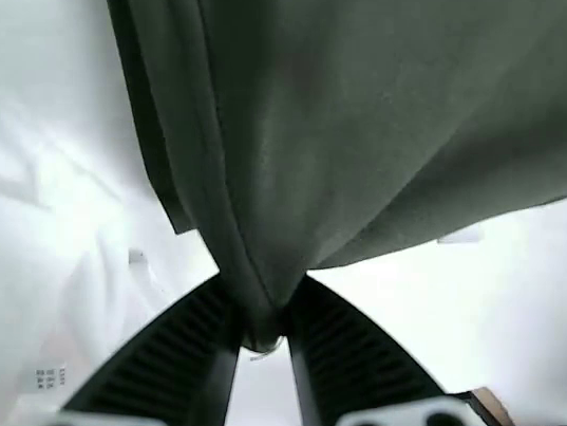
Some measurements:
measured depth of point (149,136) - 6.0 inches.
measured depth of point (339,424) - 3.0 inches.
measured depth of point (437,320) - 8.7 inches.
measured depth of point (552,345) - 9.5 inches.
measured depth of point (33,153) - 6.1 inches.
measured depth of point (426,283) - 8.1 inches.
